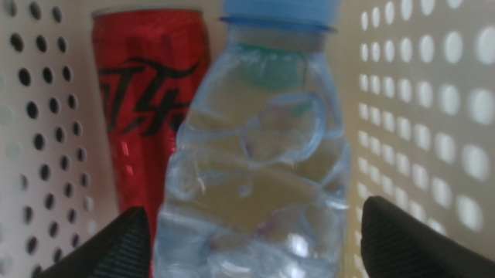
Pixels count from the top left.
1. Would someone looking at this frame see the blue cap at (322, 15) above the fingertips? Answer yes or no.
Yes.
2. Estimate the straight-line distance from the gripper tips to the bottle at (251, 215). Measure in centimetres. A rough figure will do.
I estimate 7cm.
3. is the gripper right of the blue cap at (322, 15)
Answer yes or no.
no
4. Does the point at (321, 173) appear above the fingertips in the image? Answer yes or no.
Yes.
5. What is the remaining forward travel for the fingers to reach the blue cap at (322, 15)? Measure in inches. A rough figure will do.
Still 5in.
